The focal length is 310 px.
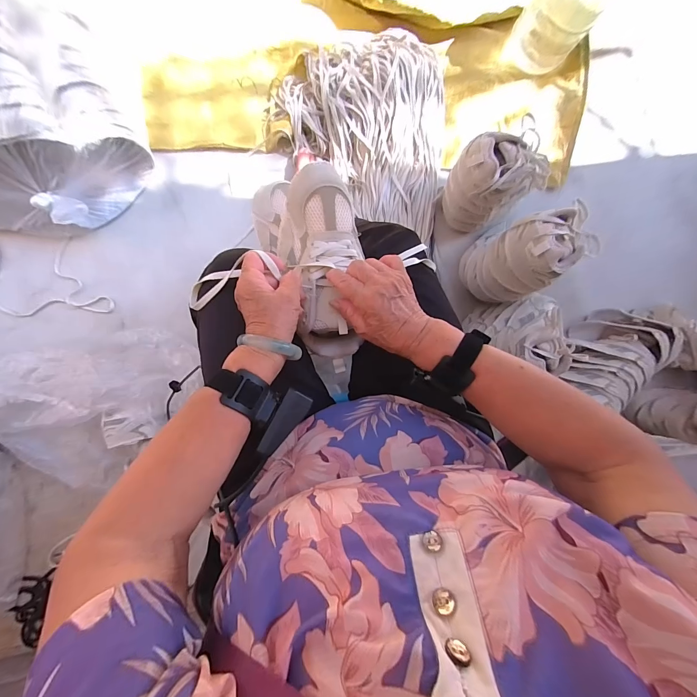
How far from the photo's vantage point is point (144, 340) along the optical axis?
678 millimetres

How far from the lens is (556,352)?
608mm

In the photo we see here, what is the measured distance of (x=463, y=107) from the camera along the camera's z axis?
84.6cm

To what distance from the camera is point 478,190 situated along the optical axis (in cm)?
61.1

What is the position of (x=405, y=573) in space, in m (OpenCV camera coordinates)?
(0.035, 0.137, 0.191)

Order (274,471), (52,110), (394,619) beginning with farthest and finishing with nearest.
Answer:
1. (52,110)
2. (274,471)
3. (394,619)

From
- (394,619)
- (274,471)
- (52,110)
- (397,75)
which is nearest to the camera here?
(394,619)

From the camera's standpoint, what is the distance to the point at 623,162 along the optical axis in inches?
49.99

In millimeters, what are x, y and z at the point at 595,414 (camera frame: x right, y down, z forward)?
(205, 55, 261)

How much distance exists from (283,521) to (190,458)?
0.10 metres

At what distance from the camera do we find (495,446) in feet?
1.30

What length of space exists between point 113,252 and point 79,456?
469 mm

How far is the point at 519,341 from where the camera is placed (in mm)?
607

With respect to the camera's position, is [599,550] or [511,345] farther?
[511,345]

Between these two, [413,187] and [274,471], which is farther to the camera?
[413,187]

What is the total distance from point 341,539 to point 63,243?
2.885ft

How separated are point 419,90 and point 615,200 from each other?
43.42 inches

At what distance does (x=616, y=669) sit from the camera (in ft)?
0.48

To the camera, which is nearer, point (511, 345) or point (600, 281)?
point (511, 345)

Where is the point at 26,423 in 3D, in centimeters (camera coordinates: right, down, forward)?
(-64.0, 15.0, 62.5)

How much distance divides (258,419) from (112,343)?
21.29 inches

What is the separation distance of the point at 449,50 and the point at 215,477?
1.16 metres

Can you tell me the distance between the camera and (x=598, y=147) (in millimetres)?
952
